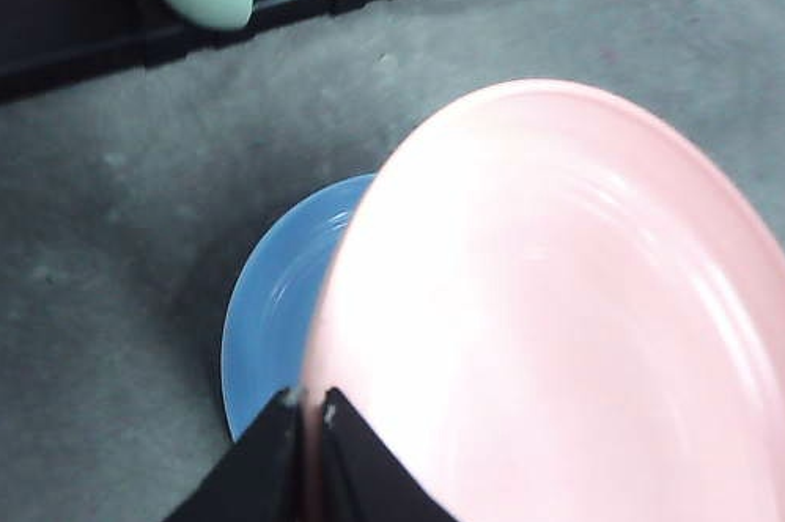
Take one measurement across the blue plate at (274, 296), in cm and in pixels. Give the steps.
Actual size ~ 12.1 cm
Opposite edges: (230, 433), (318, 192)
Size in pixels = sqrt((318 - 230)**2 + (433 - 192)**2) = 257 px
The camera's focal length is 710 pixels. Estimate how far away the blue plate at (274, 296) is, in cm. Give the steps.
Depth = focal length * actual size / size in pixels = 710 * 12.1 / 257 = 33.4 cm
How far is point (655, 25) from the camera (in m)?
0.496
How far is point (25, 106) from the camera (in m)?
0.354
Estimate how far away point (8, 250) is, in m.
0.327
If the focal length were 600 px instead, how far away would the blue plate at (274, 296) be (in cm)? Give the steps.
Depth = focal length * actual size / size in pixels = 600 * 12.1 / 257 = 28.2 cm
